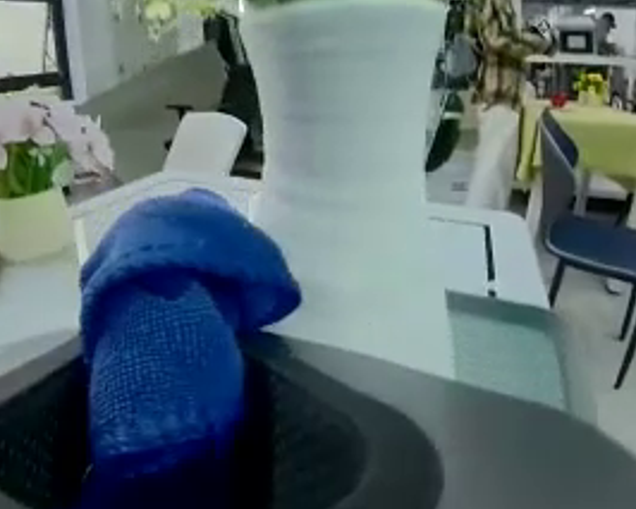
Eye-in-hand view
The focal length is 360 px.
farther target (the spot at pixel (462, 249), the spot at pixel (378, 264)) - the spot at pixel (462, 249)
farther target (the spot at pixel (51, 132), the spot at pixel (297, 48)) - the spot at pixel (51, 132)
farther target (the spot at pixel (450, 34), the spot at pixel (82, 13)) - the spot at pixel (82, 13)
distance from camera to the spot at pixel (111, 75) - 2.318 metres
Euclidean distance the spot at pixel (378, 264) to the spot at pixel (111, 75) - 3.087 metres
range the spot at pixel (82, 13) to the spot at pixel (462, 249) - 3.273 metres
